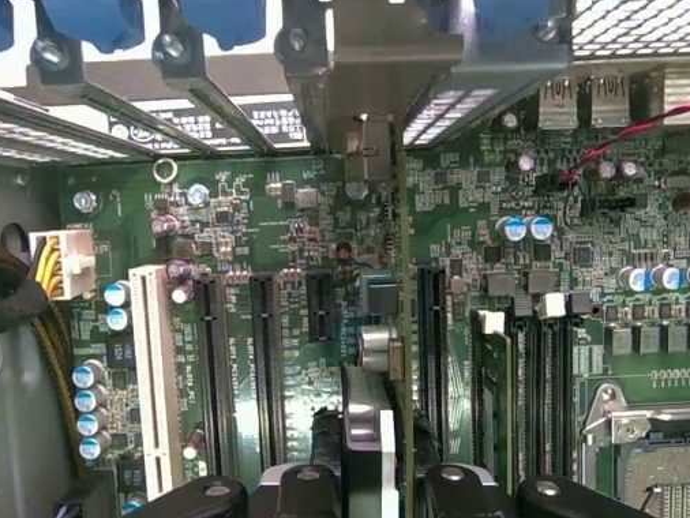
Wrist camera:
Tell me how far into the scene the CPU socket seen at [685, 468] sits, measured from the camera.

206 millimeters

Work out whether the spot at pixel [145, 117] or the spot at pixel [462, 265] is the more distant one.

the spot at pixel [462, 265]

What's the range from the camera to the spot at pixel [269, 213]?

198 millimeters

